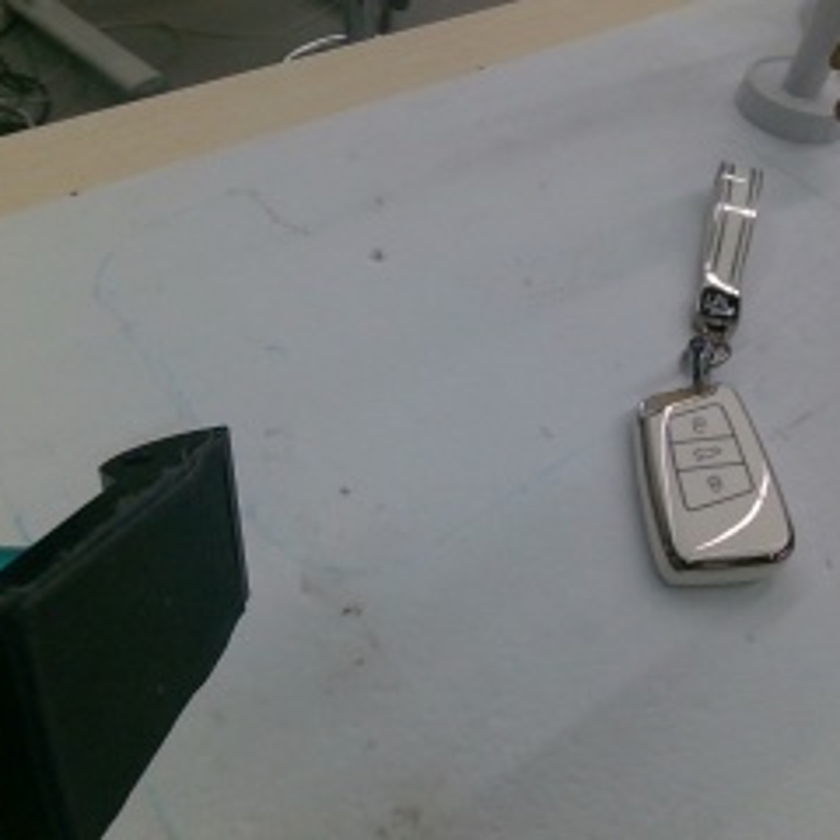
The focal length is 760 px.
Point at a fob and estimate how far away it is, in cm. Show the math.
Location: (719, 530)
Edge pixels: (641, 500), (772, 474)
Size in pixels = sqrt((772 - 641)**2 + (500 - 474)**2) = 134 px
Actual size ~ 4.0 cm
Distance from the camera = focal length * actual size / size in pixels = 760 * 4.0 / 134 = 22.7 cm
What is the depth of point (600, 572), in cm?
22.3
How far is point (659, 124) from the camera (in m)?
0.372
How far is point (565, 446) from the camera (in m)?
0.249
